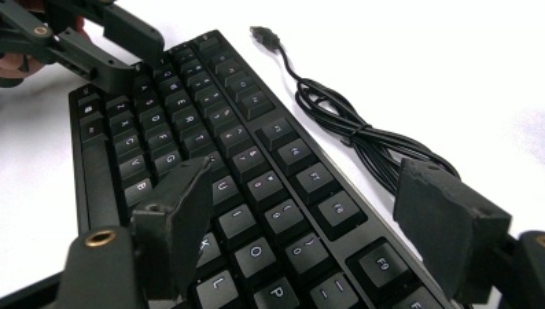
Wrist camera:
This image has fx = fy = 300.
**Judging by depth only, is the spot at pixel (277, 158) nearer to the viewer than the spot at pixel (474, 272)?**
No

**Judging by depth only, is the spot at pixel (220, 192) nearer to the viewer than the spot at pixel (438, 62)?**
Yes

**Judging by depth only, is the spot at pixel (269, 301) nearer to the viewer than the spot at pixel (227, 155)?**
Yes

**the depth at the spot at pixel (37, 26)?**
0.166 metres

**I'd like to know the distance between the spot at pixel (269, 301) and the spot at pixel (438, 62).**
0.200 metres

